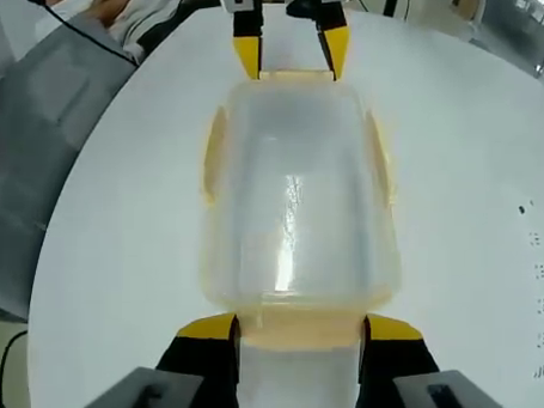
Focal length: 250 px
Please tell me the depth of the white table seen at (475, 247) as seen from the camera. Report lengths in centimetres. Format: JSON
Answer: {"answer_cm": 18.7}
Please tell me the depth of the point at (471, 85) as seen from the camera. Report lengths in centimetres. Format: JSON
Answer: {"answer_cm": 30.4}
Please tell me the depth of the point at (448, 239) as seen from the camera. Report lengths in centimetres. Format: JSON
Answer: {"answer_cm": 19.4}
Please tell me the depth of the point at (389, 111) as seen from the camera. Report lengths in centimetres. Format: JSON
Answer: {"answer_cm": 27.0}
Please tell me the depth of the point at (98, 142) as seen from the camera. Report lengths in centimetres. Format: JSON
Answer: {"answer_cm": 27.8}
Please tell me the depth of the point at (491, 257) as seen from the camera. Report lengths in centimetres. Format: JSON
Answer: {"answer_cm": 17.9}
